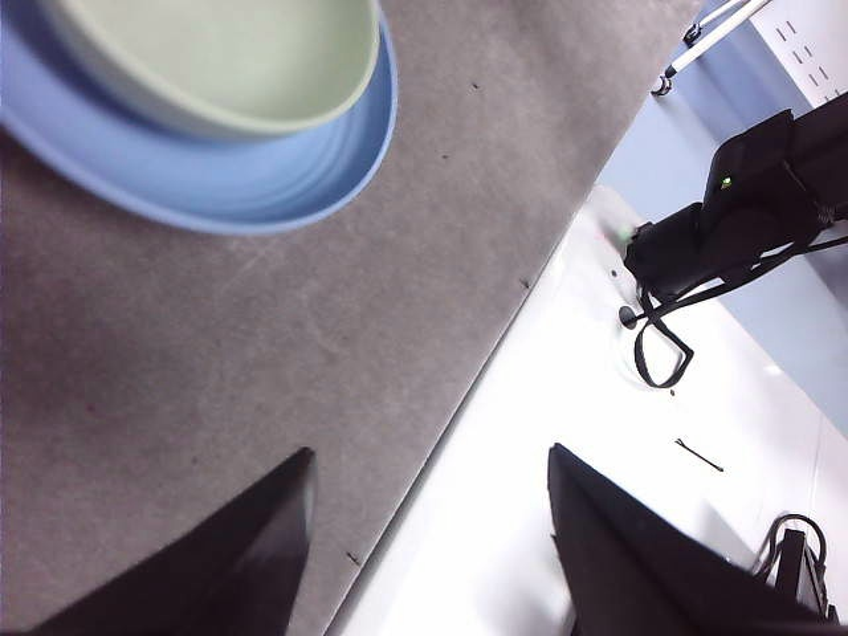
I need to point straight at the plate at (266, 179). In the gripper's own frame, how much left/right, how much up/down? Go 9.3 centimetres to the left and 2.7 centimetres up.
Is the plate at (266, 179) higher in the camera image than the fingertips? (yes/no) Yes.
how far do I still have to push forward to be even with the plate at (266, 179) Around 23.3 centimetres to go.
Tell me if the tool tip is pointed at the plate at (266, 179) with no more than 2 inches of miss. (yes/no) No
